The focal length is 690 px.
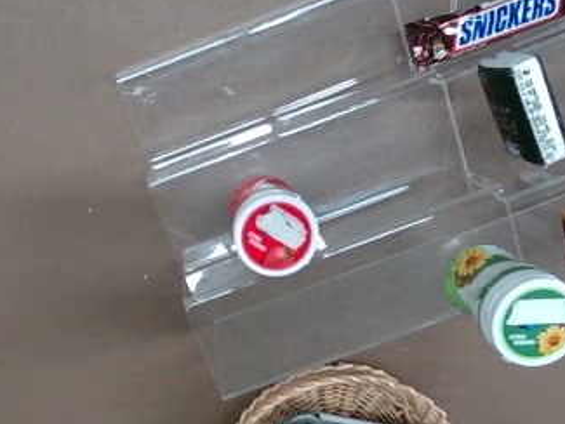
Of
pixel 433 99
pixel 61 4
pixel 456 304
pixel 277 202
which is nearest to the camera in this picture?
pixel 277 202

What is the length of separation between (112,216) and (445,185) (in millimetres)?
287

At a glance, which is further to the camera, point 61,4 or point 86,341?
point 86,341

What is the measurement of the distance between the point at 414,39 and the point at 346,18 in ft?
0.212

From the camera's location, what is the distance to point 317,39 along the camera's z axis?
564 mm

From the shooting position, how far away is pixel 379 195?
60.0 cm

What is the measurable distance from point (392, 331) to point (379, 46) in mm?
231

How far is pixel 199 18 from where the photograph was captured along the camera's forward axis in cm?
55.2

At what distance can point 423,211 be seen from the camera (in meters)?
0.600

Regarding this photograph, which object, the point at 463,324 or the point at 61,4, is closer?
the point at 61,4

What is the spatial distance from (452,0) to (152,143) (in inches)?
10.62

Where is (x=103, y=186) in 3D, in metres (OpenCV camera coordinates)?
(-0.152, -0.021, 0.577)

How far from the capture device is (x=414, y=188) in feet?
1.974

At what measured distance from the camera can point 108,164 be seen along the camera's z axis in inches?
22.60

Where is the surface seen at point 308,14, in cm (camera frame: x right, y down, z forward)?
(2.0, -15.8, 55.9)

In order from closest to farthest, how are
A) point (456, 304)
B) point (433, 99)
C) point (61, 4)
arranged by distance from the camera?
point (456, 304) → point (61, 4) → point (433, 99)

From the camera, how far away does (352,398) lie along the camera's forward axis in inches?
24.70

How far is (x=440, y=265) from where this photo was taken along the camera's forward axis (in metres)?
0.495

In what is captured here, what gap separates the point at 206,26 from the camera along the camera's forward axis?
1.817 ft

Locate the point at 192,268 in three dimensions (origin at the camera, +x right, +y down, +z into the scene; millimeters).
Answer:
(-77, 48, 582)

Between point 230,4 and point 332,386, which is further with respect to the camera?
point 332,386

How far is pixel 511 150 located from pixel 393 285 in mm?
138

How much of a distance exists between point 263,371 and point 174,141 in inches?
8.00
